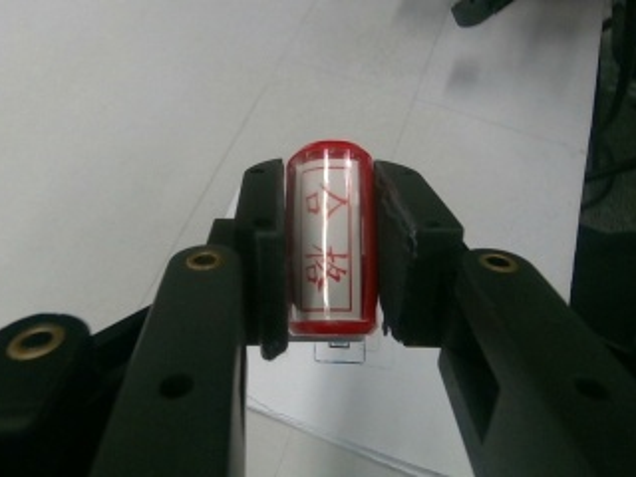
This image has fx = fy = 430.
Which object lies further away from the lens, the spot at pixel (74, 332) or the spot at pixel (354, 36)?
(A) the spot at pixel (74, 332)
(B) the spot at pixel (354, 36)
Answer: B
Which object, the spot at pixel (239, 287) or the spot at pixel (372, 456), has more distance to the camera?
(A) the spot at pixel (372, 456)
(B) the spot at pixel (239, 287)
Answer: A
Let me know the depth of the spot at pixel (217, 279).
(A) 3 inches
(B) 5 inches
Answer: A
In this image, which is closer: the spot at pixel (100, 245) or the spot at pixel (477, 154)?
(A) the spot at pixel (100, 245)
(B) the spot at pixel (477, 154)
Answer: A
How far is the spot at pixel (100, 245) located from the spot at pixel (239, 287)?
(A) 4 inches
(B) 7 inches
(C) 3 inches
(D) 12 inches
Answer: B
